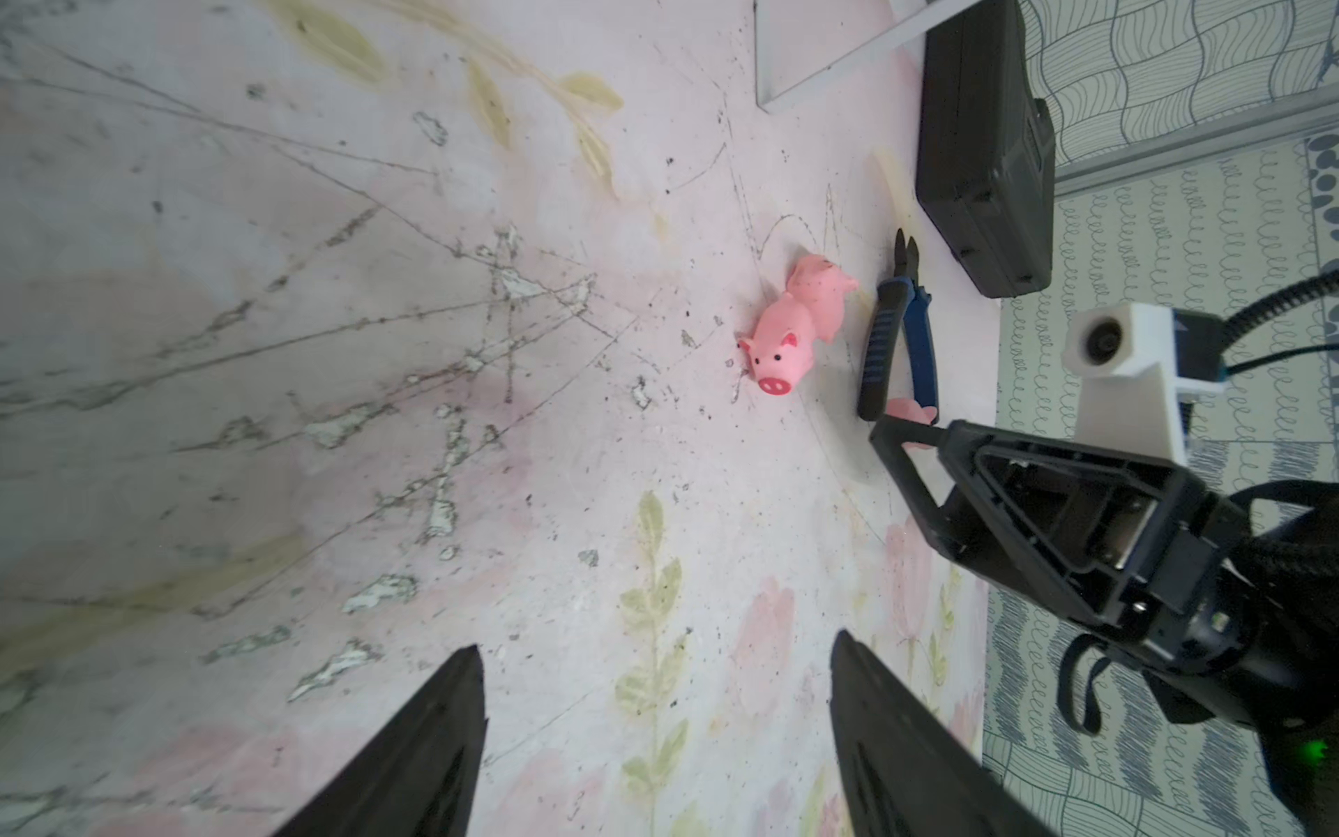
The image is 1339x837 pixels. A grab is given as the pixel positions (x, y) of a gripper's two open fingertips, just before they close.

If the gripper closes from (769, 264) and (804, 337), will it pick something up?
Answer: No

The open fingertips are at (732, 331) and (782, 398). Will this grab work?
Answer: Yes

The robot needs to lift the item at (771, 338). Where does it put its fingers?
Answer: [[738, 276], [797, 393]]

